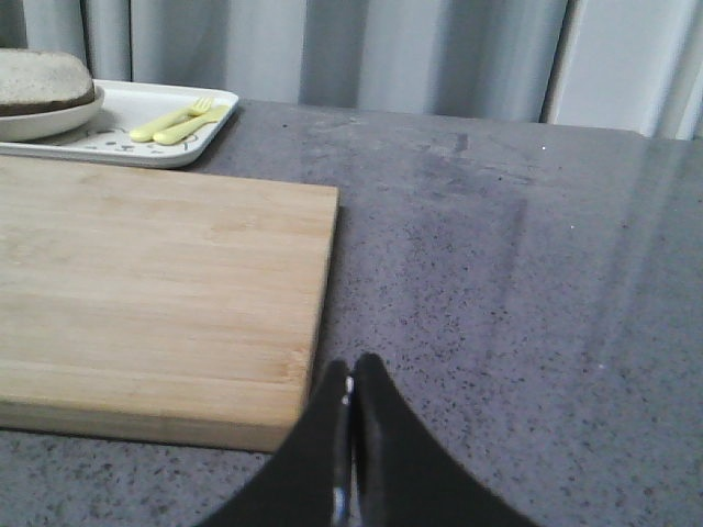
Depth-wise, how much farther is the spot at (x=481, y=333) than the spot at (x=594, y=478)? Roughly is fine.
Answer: 78 millimetres
